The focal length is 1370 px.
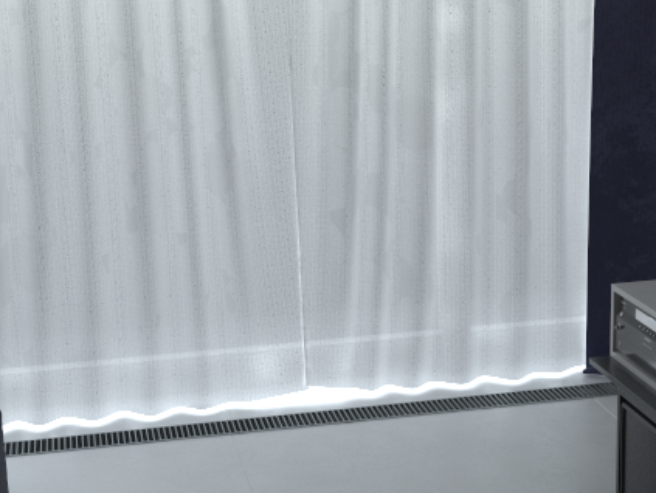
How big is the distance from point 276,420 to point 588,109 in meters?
1.31

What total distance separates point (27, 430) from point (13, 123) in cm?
89

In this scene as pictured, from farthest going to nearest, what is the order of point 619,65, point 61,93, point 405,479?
point 619,65 > point 61,93 > point 405,479

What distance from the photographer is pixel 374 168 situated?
4.01 m

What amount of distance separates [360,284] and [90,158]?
88 cm

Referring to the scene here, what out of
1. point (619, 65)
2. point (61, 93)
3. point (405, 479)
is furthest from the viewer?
point (619, 65)

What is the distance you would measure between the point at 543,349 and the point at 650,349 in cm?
106

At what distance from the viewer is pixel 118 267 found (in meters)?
3.96

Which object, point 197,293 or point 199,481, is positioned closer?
point 199,481

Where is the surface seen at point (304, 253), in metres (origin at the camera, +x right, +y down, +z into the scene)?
(-0.07, 0.02, 4.03)

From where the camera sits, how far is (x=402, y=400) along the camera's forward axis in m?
4.10

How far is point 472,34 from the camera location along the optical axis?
3.96 metres

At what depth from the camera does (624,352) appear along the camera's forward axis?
11.0 feet

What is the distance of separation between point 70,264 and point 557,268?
1.46 meters

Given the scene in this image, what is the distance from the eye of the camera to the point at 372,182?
158 inches

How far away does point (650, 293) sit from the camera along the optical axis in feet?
10.8

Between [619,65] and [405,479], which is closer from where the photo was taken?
[405,479]

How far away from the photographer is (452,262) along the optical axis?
13.5 ft

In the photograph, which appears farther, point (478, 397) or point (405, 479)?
point (478, 397)

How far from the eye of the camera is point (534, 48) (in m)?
4.05

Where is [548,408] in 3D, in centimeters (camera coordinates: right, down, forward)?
(64, 47, 399)

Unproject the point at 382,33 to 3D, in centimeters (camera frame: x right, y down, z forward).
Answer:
(15, -61, 391)

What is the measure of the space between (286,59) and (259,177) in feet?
1.14
